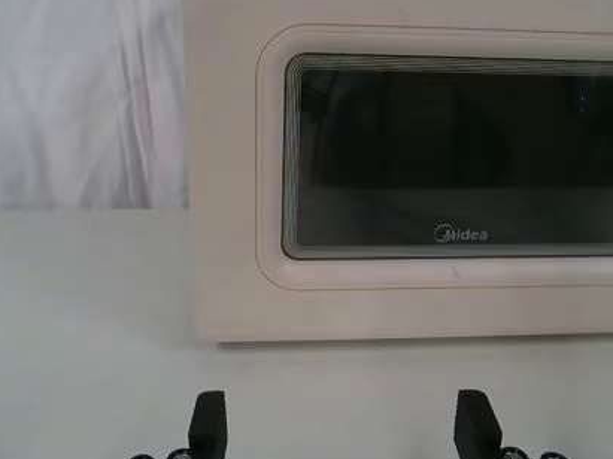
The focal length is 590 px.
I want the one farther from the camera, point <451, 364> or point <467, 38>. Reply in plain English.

Measured from the camera, the farther of point <451, 364> and point <467, 38> is point <451, 364>.

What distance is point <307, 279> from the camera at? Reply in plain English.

The range from the camera to point <307, 279> is 0.374 m.

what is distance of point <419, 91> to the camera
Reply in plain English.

Point <419, 91> appears at a camera distance of 0.332 m.

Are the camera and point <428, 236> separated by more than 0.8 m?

Nope.

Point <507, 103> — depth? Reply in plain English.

From the look of it, point <507, 103> is 0.340 m from the camera.

